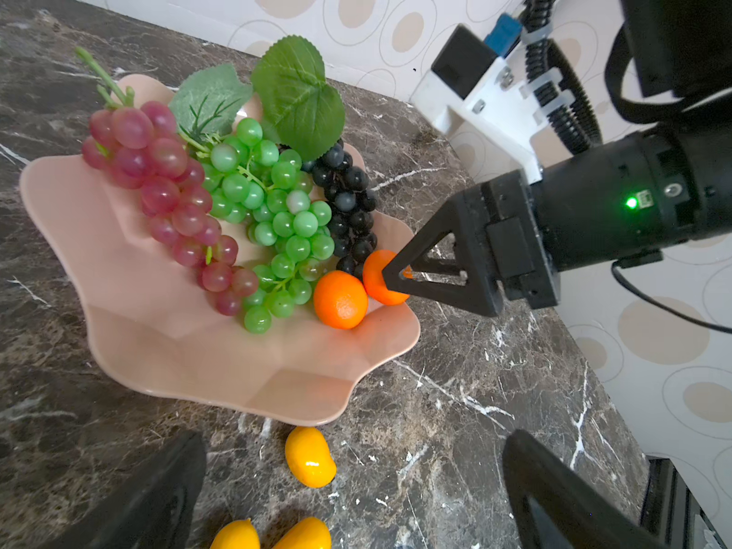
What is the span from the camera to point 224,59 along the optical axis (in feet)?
1.198

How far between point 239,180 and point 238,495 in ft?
0.618

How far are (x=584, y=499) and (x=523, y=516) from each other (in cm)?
2.5

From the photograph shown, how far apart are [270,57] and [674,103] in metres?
0.232

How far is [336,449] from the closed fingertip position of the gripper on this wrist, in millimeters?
154

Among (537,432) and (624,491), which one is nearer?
(537,432)

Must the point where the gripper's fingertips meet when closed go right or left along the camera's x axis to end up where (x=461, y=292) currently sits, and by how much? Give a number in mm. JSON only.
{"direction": "right", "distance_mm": 61}

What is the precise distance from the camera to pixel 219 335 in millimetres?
202

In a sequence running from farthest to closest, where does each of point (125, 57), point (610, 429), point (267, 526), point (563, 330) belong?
point (563, 330) > point (610, 429) > point (125, 57) > point (267, 526)

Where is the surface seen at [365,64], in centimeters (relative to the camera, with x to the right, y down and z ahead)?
(-0.2, -33.2, 52.0)

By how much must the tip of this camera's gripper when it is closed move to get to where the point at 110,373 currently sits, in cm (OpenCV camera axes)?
(-10.0, -1.3, 2.7)

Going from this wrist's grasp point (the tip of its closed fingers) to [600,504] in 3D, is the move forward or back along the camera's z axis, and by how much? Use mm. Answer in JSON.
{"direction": "back", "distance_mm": 26}

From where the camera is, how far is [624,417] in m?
0.567

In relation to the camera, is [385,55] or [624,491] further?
[385,55]

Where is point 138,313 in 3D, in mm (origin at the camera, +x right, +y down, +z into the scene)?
(-125, 20, 163)

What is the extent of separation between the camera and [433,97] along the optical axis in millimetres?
186

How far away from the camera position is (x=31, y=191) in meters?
0.134

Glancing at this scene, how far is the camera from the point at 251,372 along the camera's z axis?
188mm

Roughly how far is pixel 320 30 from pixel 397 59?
0.520ft

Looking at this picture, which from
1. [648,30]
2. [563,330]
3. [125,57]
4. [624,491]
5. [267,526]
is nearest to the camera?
[648,30]

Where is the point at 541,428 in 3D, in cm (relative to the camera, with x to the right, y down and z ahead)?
(21.1, 17.3, 38.0)

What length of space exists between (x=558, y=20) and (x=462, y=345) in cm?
57.3

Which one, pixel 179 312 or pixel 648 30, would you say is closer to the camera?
pixel 648 30

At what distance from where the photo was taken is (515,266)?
157 mm

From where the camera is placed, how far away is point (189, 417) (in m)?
0.187

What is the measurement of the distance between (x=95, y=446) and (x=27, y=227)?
13.4 cm

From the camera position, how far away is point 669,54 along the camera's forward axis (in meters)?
0.129
